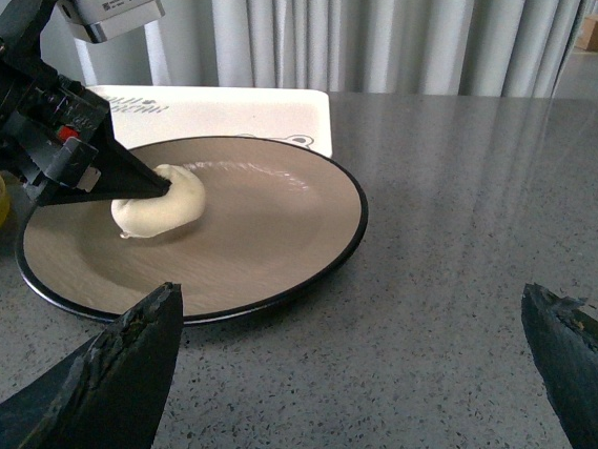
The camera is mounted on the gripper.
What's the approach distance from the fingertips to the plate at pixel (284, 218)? Close to 19.4 cm.
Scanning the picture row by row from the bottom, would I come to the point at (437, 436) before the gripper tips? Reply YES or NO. YES.
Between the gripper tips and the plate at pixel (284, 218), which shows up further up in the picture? In the picture, the plate at pixel (284, 218) appears further up.
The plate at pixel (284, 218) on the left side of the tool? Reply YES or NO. YES
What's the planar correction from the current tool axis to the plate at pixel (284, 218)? Move 2.8 cm left and 10.1 cm down.
